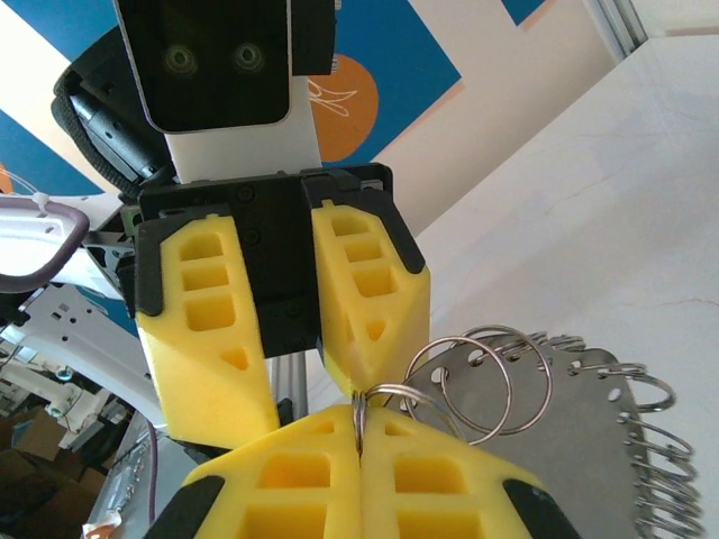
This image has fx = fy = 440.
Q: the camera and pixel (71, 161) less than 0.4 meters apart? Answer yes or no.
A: no
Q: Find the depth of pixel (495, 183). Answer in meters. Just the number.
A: 0.667
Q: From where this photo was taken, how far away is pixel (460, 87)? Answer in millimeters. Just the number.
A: 695
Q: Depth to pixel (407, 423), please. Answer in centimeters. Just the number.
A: 8.1
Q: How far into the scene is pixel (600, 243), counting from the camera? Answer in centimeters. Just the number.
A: 44.6
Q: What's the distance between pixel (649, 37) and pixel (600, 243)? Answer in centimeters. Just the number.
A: 44.1
